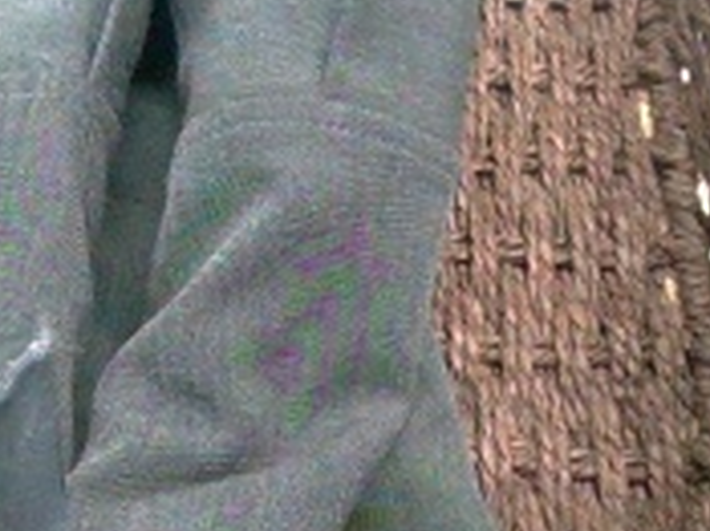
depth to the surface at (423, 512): 16.9cm.
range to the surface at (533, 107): 24.3cm.
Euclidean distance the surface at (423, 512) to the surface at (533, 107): 12.2cm.
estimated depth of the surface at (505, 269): 21.9cm.
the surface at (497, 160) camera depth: 23.5cm.
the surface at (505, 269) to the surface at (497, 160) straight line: 3.2cm.
